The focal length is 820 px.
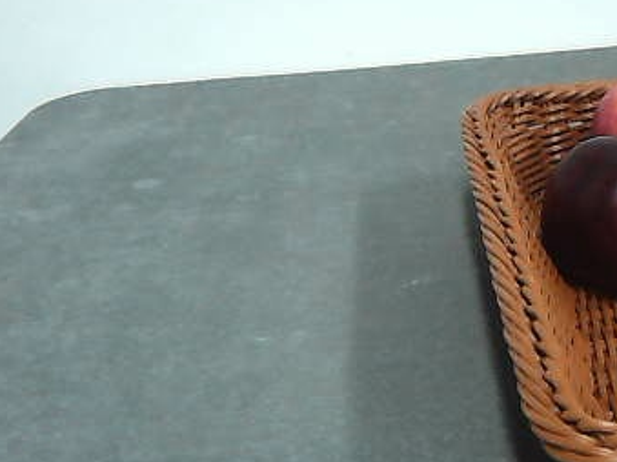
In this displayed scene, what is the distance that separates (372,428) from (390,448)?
0.55 inches

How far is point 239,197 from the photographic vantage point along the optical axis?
20.16 inches

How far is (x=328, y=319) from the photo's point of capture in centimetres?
37.9

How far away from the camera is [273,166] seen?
0.55 metres

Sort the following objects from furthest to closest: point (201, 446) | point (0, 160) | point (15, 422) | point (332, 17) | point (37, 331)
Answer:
point (332, 17), point (0, 160), point (37, 331), point (15, 422), point (201, 446)

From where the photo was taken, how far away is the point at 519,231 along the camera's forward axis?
30.1 centimetres

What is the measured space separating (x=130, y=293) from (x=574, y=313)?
218 mm

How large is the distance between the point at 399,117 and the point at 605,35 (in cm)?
21.7

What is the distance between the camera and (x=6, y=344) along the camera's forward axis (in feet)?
1.30

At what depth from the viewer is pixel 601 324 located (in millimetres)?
328

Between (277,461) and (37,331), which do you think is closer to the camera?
(277,461)

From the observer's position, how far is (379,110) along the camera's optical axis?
0.63m

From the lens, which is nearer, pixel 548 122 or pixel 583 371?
pixel 583 371

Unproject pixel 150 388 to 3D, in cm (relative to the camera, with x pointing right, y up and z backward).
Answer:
(-6.6, -6.6, -35.2)

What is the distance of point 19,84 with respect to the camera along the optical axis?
741mm

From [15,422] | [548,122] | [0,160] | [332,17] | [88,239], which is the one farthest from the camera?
[332,17]

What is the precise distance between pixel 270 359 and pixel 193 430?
0.162 ft

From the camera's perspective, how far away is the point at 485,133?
0.39 metres

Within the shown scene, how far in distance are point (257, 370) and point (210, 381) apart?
0.78 inches

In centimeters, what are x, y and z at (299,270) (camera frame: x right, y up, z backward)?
(-0.5, -2.0, -42.5)

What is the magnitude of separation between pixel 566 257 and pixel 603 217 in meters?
0.03

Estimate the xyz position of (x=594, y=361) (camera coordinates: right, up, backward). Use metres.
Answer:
(0.111, -0.050, -0.309)
